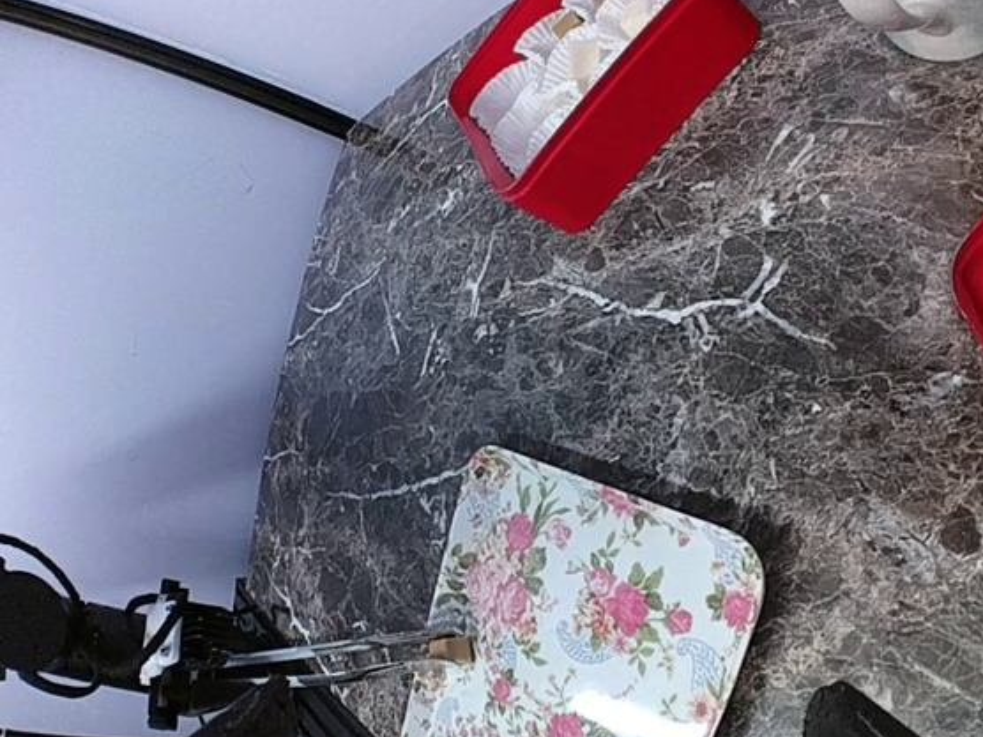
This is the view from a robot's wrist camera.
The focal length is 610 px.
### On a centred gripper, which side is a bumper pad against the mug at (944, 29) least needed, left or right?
left

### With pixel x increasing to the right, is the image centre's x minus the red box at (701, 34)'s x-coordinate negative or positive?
negative

